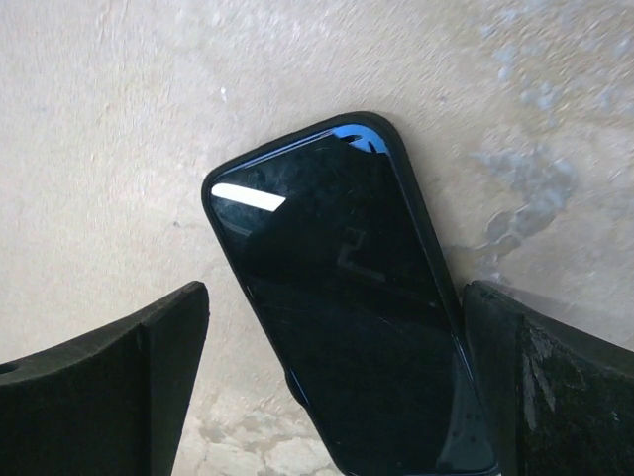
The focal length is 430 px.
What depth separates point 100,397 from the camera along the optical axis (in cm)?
8.4

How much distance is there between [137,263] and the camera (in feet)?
0.652

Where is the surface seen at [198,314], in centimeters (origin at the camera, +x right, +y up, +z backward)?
(-3.8, -2.5, -14.0)

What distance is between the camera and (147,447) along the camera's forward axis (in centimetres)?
10.2

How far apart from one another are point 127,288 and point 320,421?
0.109m

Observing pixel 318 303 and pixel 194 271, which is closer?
pixel 318 303

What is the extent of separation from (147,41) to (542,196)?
5.58 inches

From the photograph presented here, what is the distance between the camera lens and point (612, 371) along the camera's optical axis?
0.068m

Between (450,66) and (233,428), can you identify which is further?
(233,428)

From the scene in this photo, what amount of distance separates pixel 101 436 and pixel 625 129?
147 millimetres

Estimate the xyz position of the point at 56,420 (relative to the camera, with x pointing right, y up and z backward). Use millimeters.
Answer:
(-42, -30, -71)

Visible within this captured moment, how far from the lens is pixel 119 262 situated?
203 mm

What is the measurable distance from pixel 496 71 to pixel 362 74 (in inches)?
1.55

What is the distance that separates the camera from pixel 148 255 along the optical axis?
19.4 centimetres

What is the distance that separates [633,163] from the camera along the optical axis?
0.116m

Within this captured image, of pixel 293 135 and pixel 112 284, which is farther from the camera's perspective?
pixel 112 284

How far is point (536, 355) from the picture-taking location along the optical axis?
9.1cm

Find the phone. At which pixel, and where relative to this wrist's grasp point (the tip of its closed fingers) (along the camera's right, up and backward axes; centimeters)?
(349, 298), offset (0.5, -0.4, -0.2)
